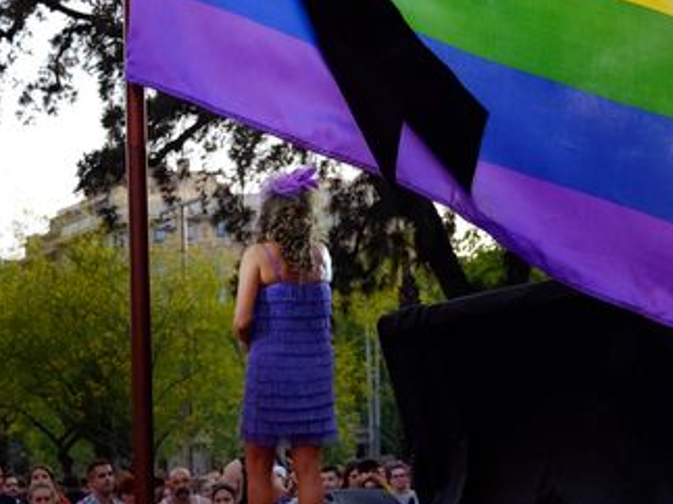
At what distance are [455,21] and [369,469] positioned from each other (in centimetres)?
1594

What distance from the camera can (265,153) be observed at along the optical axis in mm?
23812

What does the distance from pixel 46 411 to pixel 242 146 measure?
1300 inches

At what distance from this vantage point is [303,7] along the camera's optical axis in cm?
414

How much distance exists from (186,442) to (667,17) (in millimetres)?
53624

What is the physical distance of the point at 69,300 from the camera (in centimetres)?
5036

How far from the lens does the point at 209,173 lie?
80.4ft

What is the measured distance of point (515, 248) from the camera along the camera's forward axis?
4.04 metres

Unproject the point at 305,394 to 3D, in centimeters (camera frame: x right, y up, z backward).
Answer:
(-15, -67, -782)

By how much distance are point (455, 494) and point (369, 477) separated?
13498mm

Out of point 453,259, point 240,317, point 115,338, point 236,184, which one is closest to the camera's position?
point 240,317

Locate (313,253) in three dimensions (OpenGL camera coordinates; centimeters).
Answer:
(-11, 0, -791)

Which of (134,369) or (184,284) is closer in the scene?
(134,369)

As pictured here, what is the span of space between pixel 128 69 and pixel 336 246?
2140 cm

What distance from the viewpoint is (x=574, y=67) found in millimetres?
4462

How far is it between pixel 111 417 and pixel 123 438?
1312 millimetres

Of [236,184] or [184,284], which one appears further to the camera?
[184,284]

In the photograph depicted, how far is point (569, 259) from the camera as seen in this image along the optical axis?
420cm

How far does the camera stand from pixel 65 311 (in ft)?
166

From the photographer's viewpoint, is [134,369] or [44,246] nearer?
[134,369]

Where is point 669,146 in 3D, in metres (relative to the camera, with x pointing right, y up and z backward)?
(0.90, 0.28, -4.50)

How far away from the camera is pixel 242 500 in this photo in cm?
1794

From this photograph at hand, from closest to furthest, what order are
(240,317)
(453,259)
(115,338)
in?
1. (240,317)
2. (453,259)
3. (115,338)
